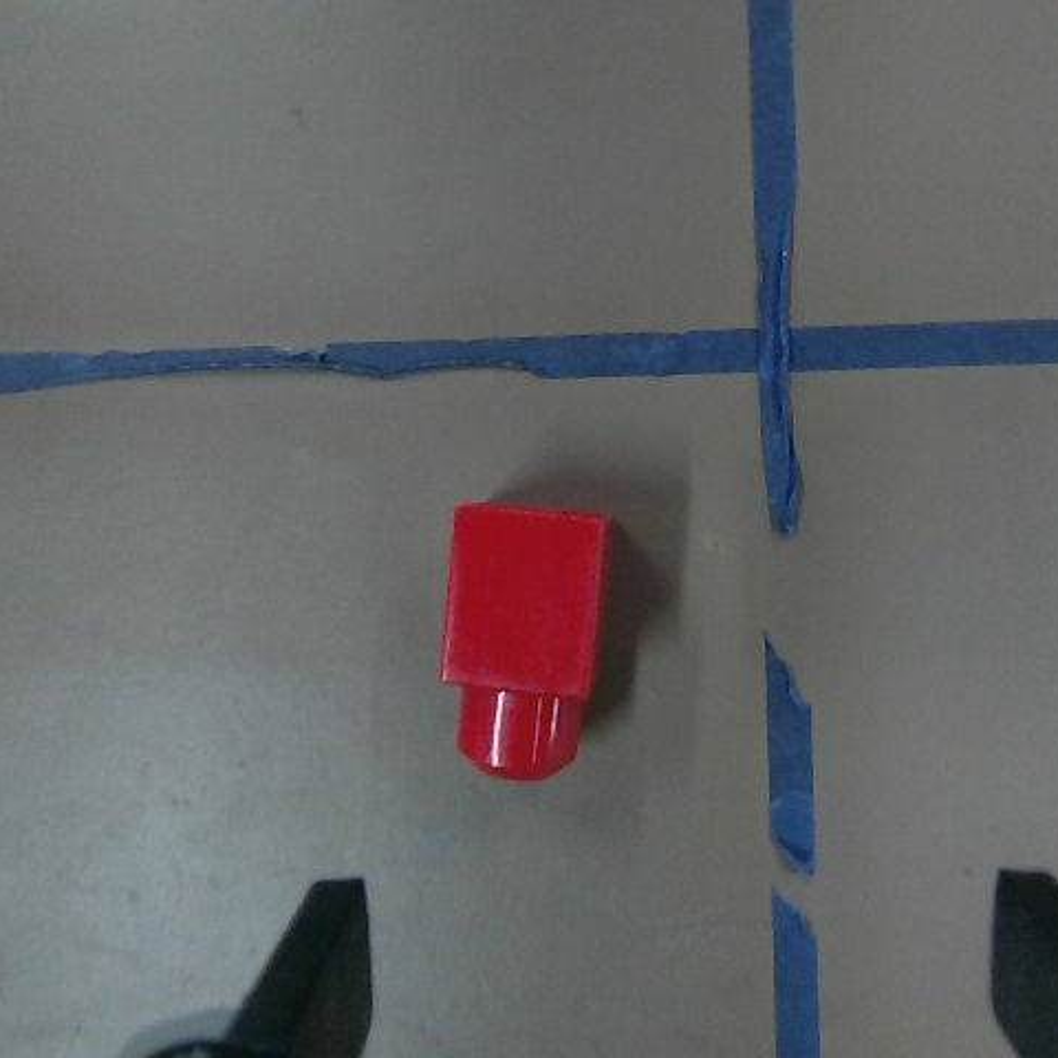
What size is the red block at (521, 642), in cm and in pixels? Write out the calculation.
Real size: about 5.6 cm
Edge pixels: (509, 776), (534, 510)
Apparent size = sqrt((534 - 509)^2 + (776 - 510)^2) = 267 px
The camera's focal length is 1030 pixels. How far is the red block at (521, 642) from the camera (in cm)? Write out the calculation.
Depth = focal length * real size / apparent size = 1030 * 5.6 / 267 = 21.6 cm
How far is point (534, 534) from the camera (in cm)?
20.7
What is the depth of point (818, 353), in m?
0.234
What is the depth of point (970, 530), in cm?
23.3
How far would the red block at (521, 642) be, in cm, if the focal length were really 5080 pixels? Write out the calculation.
Depth = focal length * real size / apparent size = 5080 * 5.6 / 267 = 106.5 cm
